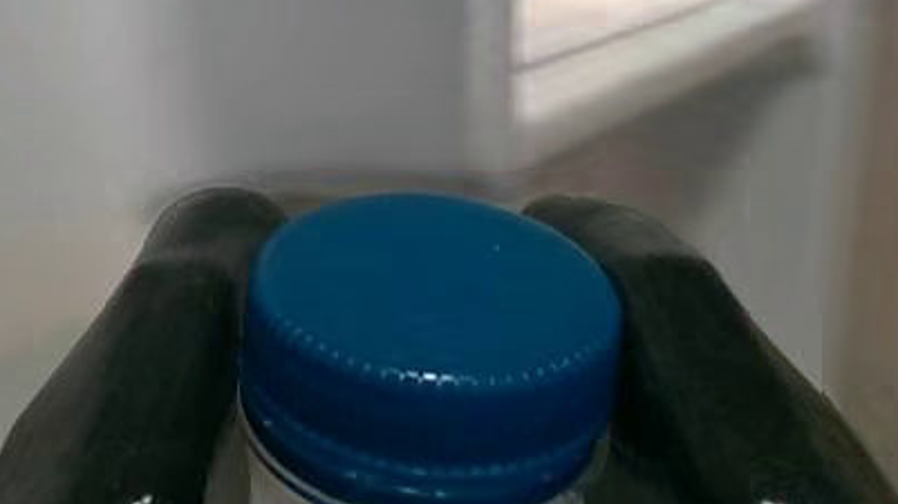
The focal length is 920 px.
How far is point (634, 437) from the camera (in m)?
0.066
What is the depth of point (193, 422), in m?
0.062
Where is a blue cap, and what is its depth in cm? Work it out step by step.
Position in the image: (428, 350)
Edge pixels: (244, 339), (614, 376)
Apparent size = √((614 − 244)² + (376 − 339)²) = 372 px
Real size ≈ 2.7 cm
Distance from the camera = focal length × real size / apparent size = 920 × 2.7 / 372 = 6.7 cm
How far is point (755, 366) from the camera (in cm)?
6.5
